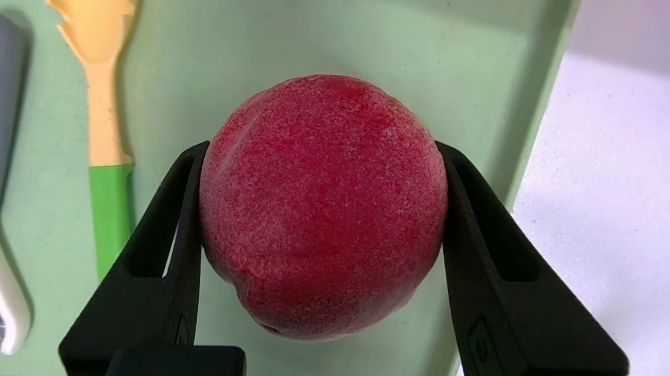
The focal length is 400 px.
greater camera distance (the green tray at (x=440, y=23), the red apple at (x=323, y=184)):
green tray
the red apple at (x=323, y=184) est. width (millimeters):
64
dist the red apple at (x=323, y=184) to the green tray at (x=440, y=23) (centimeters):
10.8
